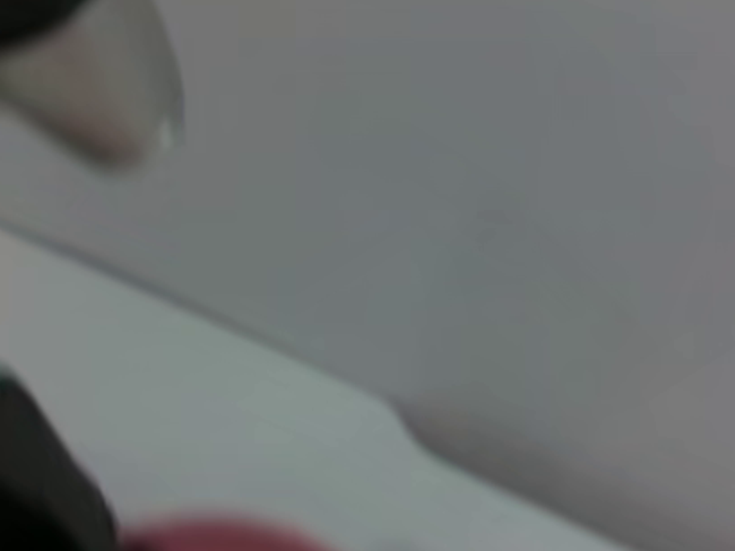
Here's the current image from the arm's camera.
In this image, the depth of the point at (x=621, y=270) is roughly 18.4 inches.
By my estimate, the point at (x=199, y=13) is 21.3 inches from the camera.
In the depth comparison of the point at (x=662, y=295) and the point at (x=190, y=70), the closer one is the point at (x=662, y=295).
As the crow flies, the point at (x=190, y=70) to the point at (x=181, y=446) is 7.6 inches.
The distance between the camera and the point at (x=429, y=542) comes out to 20.1 inches.
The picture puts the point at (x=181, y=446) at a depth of 22.2 inches.
